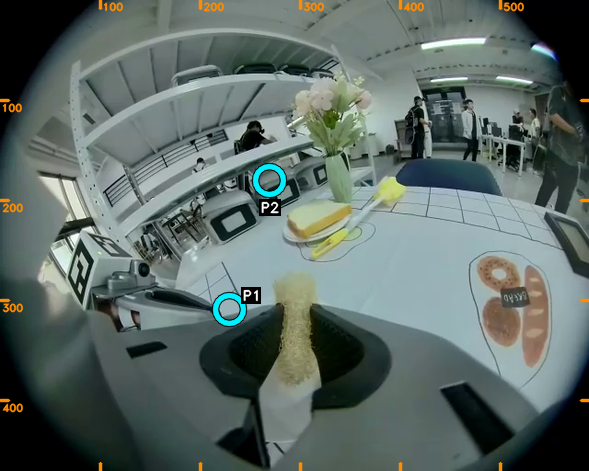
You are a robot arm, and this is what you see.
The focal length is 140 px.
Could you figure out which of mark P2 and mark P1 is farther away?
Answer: mark P2
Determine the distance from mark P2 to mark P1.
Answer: approx. 82 cm
